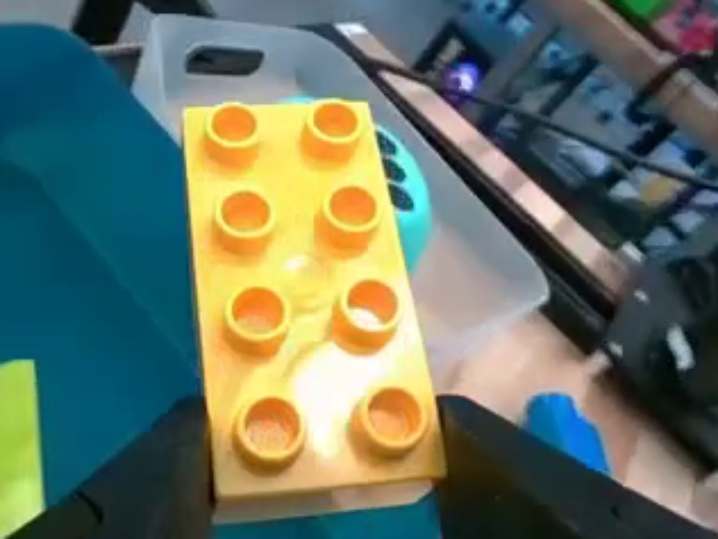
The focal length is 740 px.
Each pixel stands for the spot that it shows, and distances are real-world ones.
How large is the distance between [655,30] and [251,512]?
1855 millimetres

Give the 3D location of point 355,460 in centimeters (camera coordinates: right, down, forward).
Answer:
(-0.1, 2.5, 9.7)

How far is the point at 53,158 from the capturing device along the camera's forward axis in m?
0.324

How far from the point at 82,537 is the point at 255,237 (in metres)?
0.053

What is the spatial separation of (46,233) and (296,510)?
0.829 ft

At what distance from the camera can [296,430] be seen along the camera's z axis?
96 millimetres

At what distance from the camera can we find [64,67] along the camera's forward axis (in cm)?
30.6

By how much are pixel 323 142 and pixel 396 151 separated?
0.807 ft

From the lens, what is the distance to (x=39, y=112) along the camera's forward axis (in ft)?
1.037

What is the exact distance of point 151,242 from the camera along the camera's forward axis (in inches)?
12.13

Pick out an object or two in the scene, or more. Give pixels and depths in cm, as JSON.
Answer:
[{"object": "yellow brick", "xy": [305, 296], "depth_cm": 10.6}]

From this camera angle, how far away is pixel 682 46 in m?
1.718

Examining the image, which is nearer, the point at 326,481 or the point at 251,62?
the point at 326,481

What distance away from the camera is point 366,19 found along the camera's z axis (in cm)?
342.0

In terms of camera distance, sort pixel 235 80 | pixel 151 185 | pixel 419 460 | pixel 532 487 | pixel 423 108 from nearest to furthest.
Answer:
pixel 532 487, pixel 419 460, pixel 151 185, pixel 235 80, pixel 423 108

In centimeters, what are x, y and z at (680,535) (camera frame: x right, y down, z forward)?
(2.8, 2.4, 6.8)

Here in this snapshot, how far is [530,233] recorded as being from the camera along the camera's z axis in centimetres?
58.0

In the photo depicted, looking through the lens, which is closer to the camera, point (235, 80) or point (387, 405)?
point (387, 405)
